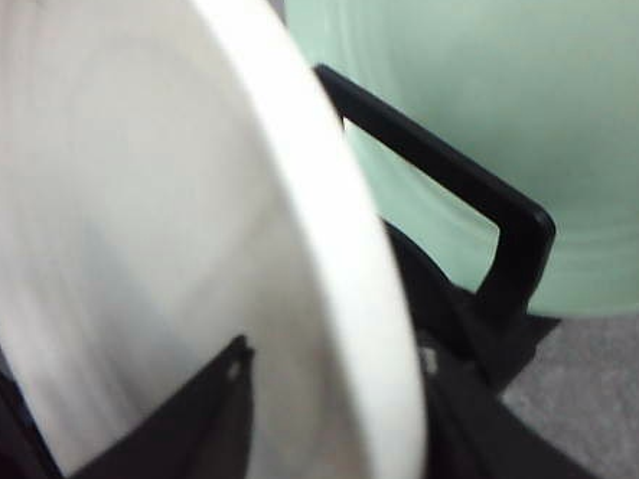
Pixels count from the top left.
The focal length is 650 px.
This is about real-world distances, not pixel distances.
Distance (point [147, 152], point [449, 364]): 9 centimetres
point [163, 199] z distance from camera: 16 centimetres
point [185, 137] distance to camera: 15 centimetres
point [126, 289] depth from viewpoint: 19 centimetres
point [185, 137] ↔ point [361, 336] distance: 8 centimetres
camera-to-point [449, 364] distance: 11 centimetres
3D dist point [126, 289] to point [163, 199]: 4 centimetres
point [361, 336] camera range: 8 centimetres
